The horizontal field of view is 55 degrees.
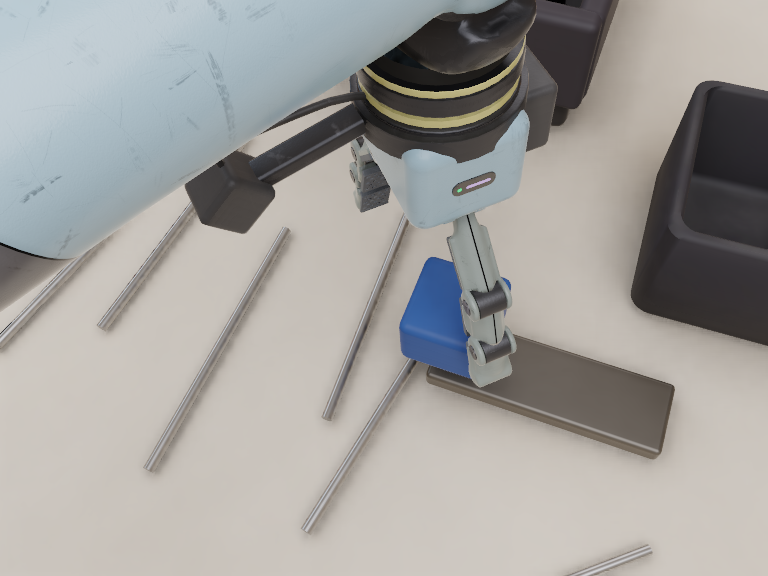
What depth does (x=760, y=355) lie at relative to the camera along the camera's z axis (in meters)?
0.45

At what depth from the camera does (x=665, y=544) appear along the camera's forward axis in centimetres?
40.0

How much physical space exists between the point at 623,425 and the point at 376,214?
21.4cm

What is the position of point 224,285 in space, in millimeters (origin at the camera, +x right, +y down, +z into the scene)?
(-107, -2, 493)

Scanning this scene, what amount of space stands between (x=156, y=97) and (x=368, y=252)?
332 millimetres

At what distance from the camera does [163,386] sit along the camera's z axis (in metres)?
0.46

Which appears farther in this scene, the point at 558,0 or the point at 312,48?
the point at 558,0

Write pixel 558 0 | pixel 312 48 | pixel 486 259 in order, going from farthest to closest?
pixel 558 0 → pixel 486 259 → pixel 312 48

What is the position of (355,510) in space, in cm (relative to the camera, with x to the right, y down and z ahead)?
(-1.6, 12.6, 41.7)

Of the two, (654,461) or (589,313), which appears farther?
(589,313)

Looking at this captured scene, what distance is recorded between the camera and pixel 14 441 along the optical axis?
1.467ft

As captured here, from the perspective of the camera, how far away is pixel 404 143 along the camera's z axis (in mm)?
272

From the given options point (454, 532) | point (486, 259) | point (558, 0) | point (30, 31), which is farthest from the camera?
point (558, 0)

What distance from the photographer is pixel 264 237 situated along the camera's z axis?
1.671 feet

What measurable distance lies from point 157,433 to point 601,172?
0.34 m

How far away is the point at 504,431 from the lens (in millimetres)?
435

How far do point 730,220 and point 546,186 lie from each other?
0.400ft

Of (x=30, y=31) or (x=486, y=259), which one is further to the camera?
(x=486, y=259)

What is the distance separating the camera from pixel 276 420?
44.5cm

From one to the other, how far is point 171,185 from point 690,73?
1.603 ft

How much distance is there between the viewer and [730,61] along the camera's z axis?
0.57 meters

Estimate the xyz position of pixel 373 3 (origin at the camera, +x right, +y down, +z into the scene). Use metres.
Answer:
(-0.003, -0.073, 0.189)

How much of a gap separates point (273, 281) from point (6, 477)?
0.20m
